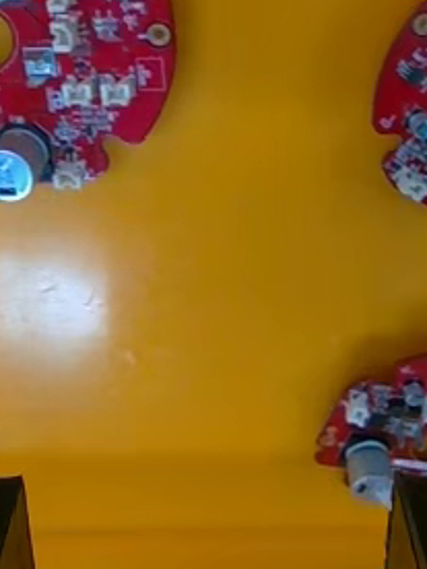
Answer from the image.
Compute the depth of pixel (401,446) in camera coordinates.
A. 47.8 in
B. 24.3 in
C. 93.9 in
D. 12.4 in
D
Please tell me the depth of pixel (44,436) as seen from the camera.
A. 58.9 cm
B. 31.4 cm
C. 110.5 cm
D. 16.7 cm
B
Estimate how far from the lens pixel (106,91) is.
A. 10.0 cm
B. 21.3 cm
B
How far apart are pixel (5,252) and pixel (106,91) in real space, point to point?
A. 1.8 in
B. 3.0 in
B
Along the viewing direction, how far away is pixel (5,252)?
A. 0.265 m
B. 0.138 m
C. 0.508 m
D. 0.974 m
A
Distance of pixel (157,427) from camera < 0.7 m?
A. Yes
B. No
A
